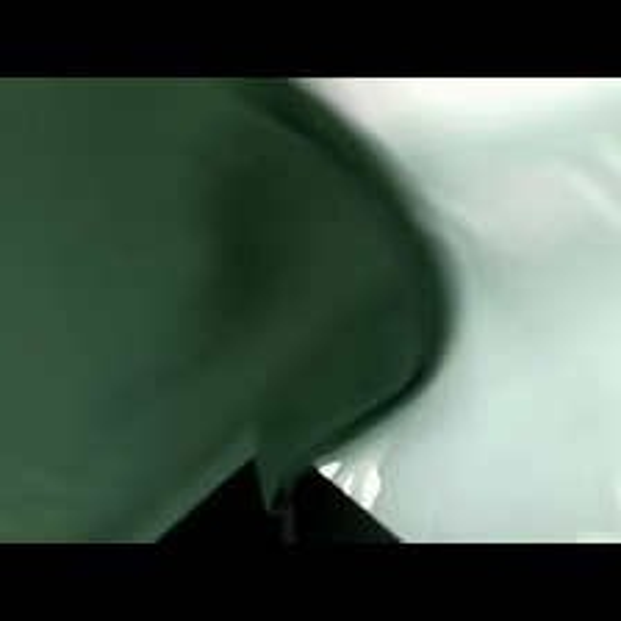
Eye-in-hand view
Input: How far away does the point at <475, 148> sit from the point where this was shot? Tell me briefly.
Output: The point at <475, 148> sits about 153 mm away.
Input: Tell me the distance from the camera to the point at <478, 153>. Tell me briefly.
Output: The depth is 153 mm.
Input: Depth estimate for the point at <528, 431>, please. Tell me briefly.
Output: That's 185 mm.
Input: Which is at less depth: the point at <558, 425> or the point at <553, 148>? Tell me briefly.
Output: the point at <553, 148>
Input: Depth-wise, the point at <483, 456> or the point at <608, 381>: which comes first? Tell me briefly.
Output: Should be the point at <608, 381>.
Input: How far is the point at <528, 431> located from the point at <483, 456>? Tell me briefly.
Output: Approximately 18 mm.
